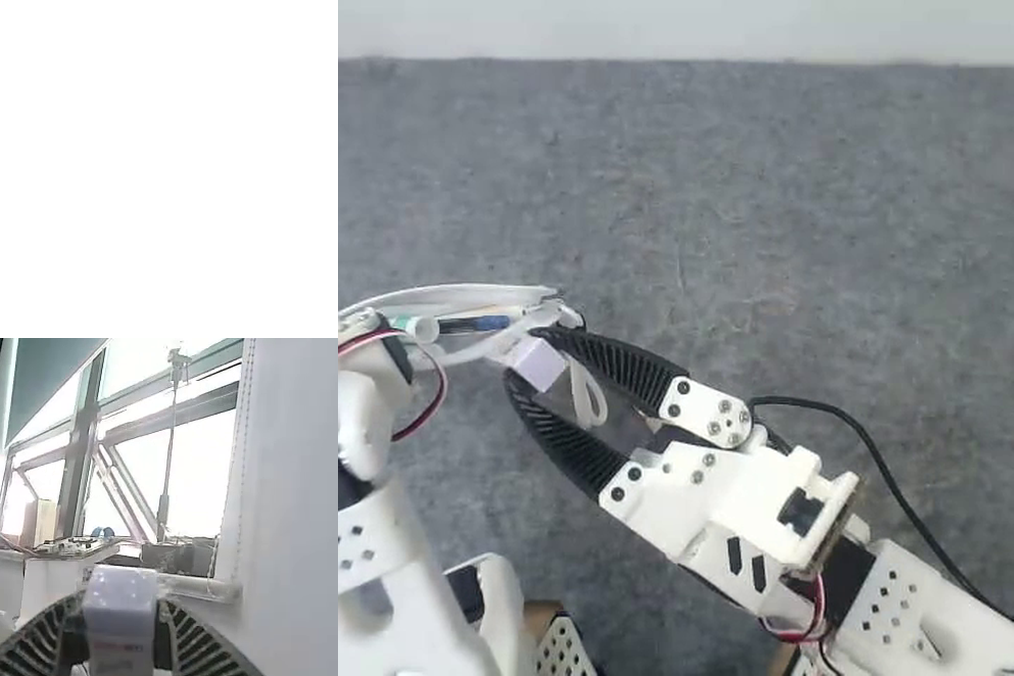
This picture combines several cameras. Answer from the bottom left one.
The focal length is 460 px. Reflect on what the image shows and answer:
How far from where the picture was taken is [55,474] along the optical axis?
6.510ft

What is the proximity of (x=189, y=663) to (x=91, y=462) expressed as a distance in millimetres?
1565

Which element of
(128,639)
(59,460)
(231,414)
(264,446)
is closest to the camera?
(128,639)

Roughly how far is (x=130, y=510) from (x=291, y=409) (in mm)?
756

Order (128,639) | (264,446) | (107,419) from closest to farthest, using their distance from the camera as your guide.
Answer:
(128,639)
(264,446)
(107,419)

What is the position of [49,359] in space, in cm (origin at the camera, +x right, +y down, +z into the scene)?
(-44.9, -55.2, 172.4)

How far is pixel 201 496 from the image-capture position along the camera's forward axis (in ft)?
3.473

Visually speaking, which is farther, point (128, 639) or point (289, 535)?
point (289, 535)

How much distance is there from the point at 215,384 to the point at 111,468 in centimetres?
52.1

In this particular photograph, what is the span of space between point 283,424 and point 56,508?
1.152 meters

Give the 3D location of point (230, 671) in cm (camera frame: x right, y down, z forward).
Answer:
(1.3, 3.4, 9.6)

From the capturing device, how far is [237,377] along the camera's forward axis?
104.2 centimetres

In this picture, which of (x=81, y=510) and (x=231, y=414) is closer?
(x=231, y=414)

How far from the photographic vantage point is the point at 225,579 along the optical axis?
71.8 cm

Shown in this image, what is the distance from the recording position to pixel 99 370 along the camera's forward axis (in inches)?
66.19

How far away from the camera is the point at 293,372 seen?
71.0 centimetres

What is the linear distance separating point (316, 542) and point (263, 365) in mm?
324

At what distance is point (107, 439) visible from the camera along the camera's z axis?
1558mm

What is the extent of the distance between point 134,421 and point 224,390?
1.373ft

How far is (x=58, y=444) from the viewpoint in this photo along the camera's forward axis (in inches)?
77.90

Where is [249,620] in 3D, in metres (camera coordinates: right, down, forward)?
(0.117, 0.165, 0.671)

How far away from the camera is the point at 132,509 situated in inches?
53.95

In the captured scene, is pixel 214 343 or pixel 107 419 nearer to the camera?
pixel 214 343
